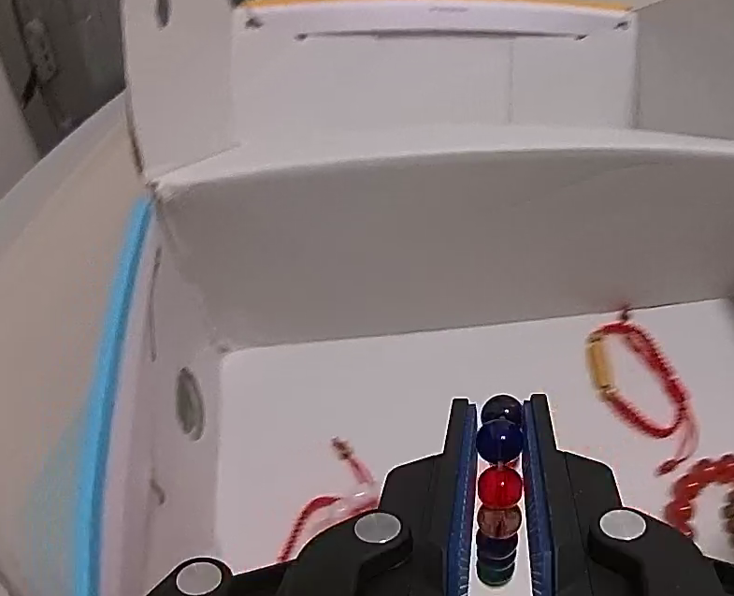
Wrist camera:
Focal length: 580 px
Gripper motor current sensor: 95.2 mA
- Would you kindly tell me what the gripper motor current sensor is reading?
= 95.2 mA
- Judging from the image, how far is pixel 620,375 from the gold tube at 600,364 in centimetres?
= 1.3
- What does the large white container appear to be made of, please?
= It appears to be made of cardboard.
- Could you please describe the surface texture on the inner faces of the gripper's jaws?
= The inner faces of the jaws have fine ridges on them.
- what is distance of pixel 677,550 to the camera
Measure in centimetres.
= 6.4
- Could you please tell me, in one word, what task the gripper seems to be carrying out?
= Grasping
